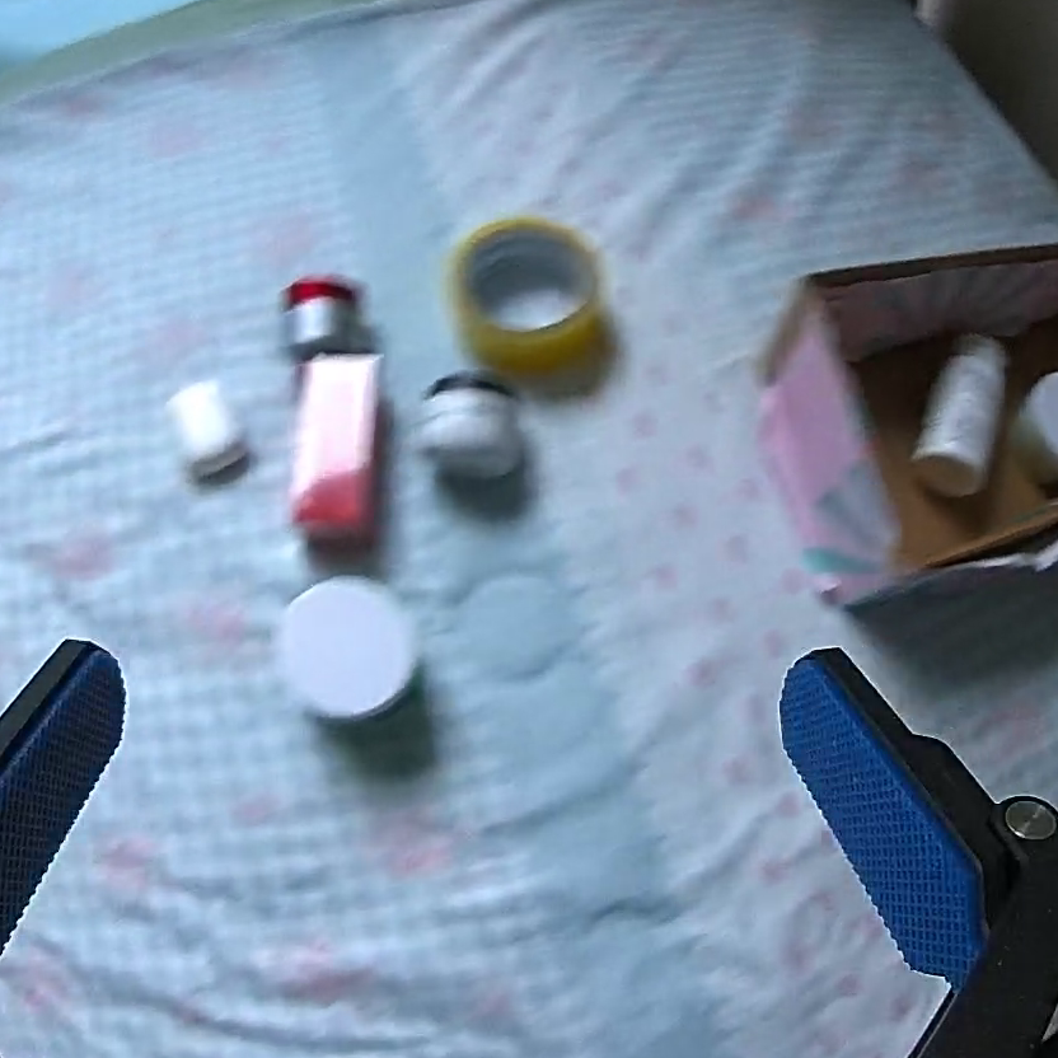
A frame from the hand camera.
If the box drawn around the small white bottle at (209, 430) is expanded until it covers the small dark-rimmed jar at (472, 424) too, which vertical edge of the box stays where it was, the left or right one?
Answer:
left
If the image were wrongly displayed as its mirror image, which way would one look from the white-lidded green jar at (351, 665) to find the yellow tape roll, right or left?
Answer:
left
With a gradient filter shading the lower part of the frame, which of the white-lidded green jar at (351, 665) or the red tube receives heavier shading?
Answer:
the white-lidded green jar
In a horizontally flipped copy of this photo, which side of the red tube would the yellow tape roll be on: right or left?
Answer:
left
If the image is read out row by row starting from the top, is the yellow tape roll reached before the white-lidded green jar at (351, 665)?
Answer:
yes
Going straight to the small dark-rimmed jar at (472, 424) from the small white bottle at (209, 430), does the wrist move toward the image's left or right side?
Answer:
right
